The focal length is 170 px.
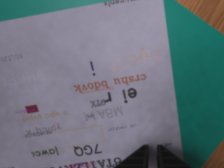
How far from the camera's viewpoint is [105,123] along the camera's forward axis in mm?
166

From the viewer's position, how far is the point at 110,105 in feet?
0.531

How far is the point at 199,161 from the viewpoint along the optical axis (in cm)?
15.0

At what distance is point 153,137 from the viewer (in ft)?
0.516

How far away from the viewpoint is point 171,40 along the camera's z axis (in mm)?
139
